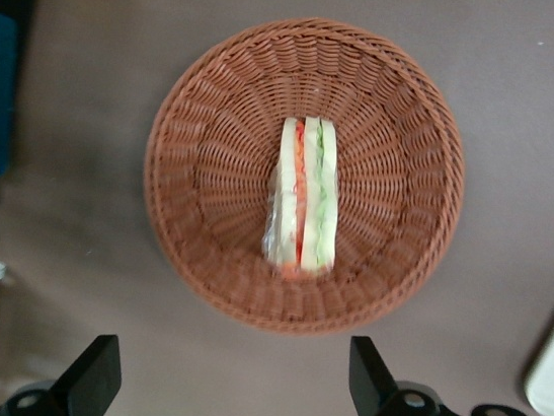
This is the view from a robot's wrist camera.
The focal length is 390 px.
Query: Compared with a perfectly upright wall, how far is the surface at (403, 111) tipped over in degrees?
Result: 29 deg
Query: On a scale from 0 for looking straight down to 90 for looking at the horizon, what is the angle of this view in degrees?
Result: 13 deg
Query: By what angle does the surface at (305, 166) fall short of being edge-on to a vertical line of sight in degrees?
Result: 50 deg
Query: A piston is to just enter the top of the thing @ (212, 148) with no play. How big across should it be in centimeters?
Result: 27.3 cm
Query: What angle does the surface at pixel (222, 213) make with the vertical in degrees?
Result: 85 deg
